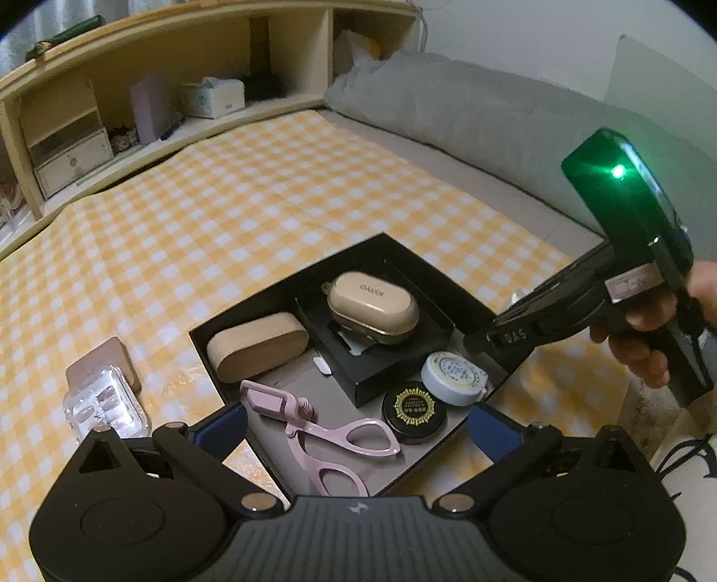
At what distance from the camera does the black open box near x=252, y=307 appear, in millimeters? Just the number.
257

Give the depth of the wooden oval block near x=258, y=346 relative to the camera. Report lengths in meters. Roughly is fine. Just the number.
0.25

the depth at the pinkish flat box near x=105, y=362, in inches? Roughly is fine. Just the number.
10

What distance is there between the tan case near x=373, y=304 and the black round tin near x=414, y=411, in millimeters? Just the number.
86

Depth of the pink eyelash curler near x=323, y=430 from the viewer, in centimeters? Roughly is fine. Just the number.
25

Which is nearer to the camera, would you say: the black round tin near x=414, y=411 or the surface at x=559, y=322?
surface at x=559, y=322

